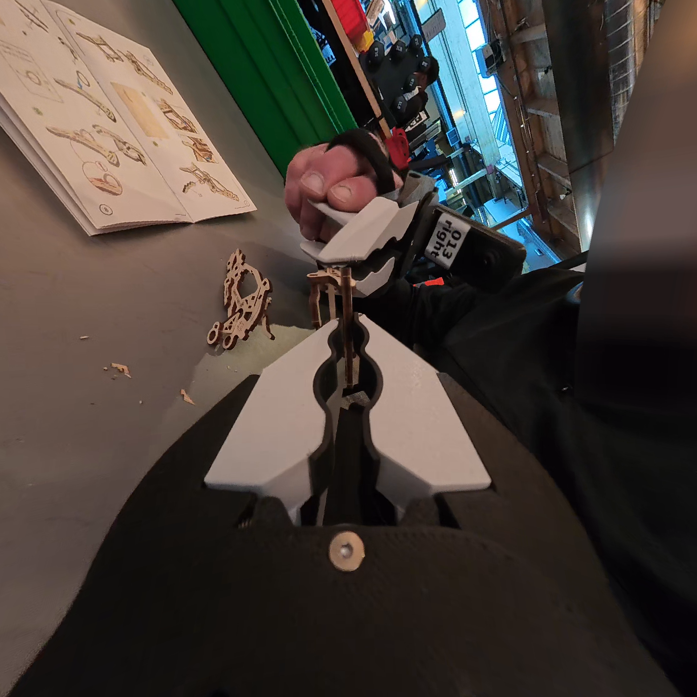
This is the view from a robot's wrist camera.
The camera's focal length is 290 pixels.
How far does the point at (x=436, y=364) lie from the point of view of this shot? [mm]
about 389 mm
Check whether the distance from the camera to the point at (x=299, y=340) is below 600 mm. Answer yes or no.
yes
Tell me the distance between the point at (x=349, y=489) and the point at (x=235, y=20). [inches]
about 21 in
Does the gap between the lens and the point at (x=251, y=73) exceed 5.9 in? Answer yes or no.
yes
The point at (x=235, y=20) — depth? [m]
about 0.34 m
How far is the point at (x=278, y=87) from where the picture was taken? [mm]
about 369 mm
